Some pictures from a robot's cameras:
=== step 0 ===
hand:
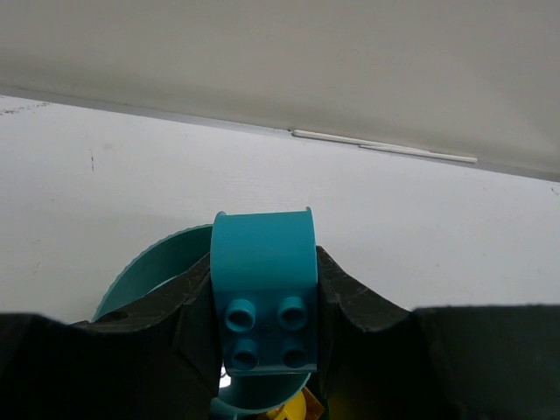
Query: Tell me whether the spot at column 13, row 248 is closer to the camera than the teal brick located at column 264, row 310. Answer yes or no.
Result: no
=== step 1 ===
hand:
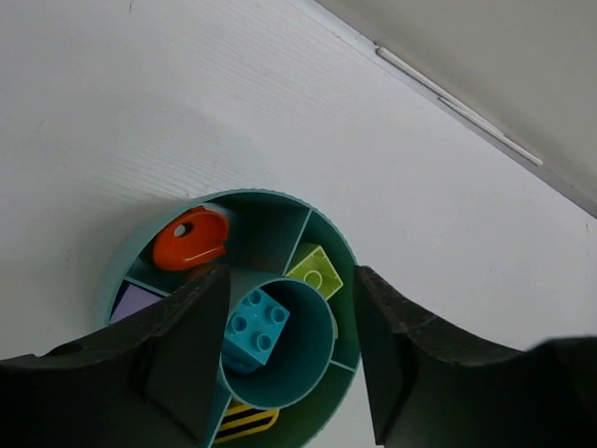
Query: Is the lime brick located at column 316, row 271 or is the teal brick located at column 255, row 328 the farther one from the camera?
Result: the lime brick
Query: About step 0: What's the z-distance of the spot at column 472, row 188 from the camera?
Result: 49.8 centimeters
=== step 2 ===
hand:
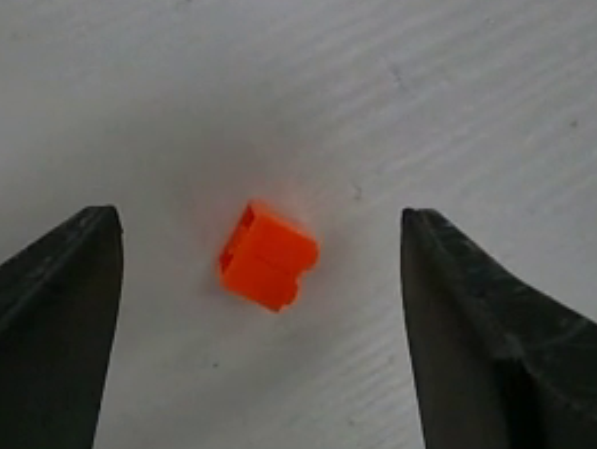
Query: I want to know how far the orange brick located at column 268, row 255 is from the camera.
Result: 17.3 centimeters
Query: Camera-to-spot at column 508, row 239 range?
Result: 19.6 centimeters
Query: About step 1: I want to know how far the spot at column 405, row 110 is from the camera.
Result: 40.4 centimeters
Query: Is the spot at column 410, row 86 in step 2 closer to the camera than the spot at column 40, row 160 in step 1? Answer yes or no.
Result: yes
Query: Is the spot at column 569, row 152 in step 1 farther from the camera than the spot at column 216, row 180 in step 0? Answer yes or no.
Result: yes
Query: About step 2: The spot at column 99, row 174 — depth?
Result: 18.0 centimeters
